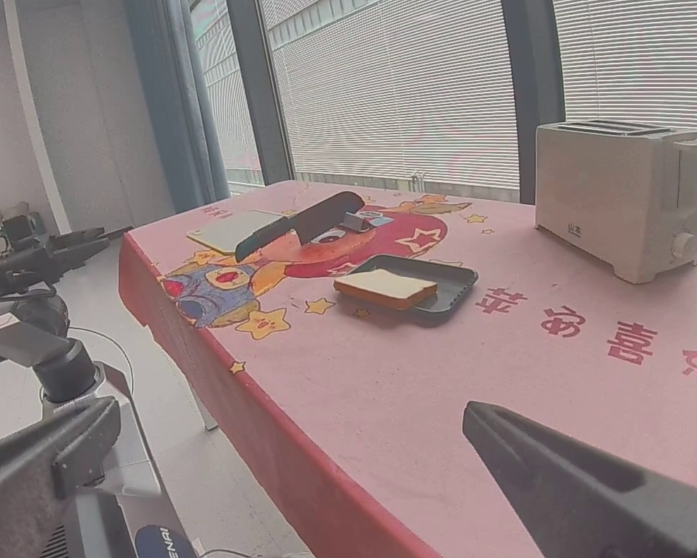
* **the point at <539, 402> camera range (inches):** 11
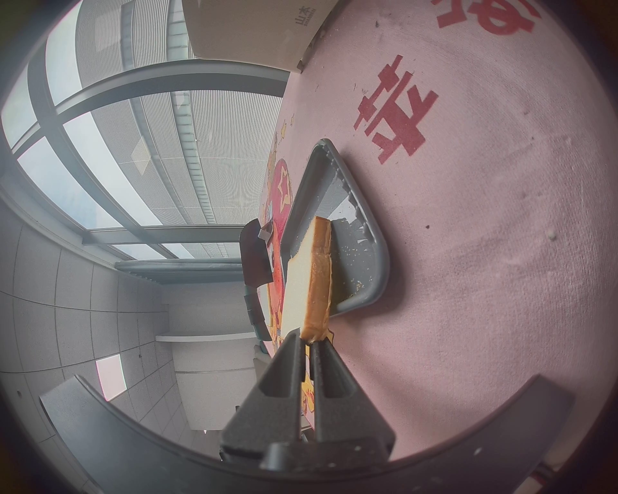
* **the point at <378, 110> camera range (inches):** 3
